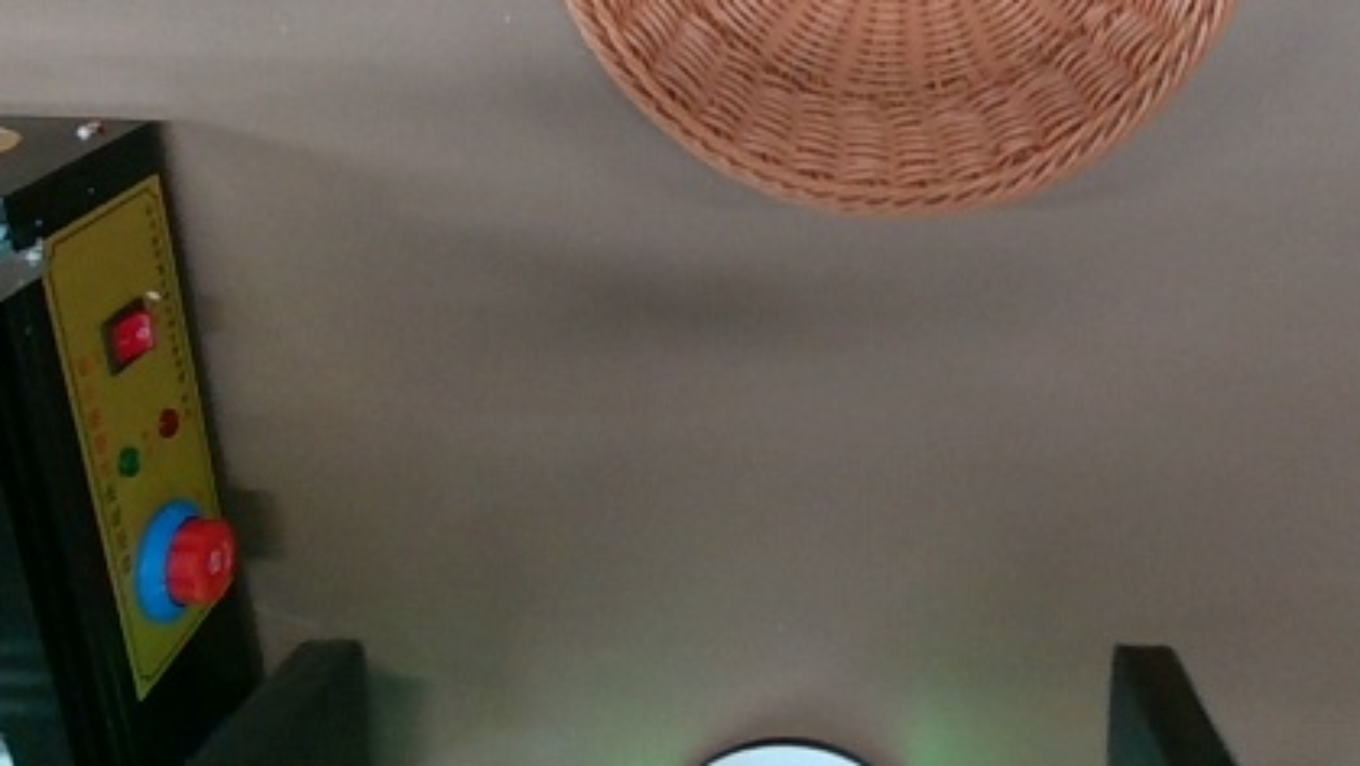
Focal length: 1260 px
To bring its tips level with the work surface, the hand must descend 440 millimeters.
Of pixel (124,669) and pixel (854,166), pixel (124,669) is higher.
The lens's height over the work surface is 573 millimeters.
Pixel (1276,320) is 0 millimeters above the work surface.
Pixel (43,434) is 127 millimeters above the work surface.
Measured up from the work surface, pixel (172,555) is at 79 millimeters.
